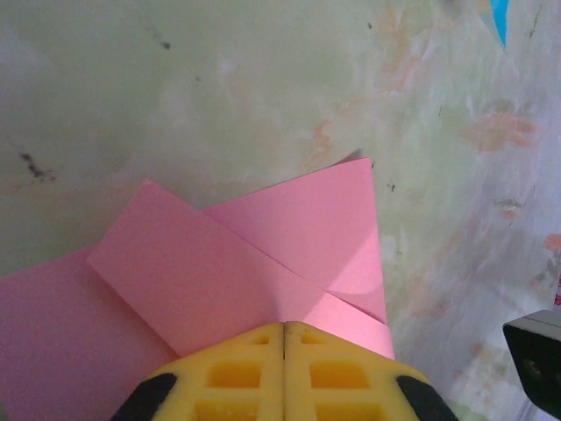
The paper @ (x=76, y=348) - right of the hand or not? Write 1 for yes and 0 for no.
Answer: 0
